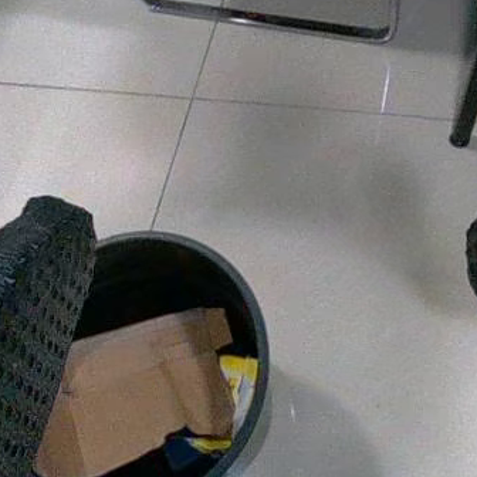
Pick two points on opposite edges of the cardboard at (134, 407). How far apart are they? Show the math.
True size ≈ 12.8 cm
Opposite edges: (112, 332), (147, 450)
Size in pixels = sqrt((147 - 112)^2 + (450 - 332)^2) = 123 px
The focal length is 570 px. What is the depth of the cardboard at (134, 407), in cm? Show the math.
Depth = focal length * true size / size in pixels = 570 * 12.8 / 123 = 59.3 cm
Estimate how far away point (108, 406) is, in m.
0.572
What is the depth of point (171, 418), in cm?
56.6
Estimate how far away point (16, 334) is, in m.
0.069
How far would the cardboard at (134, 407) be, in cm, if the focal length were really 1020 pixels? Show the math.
Depth = focal length * true size / size in pixels = 1020 * 12.8 / 123 = 106.1 cm
